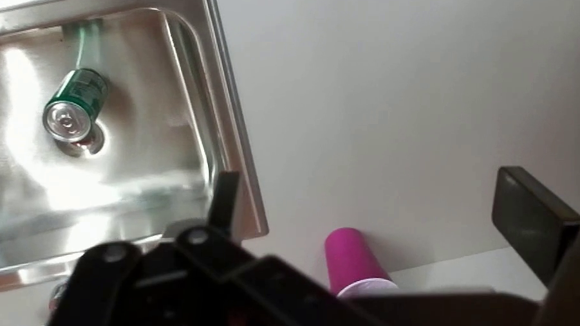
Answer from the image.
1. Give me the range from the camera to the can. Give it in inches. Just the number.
21.5
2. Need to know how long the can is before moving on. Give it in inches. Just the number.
3.9
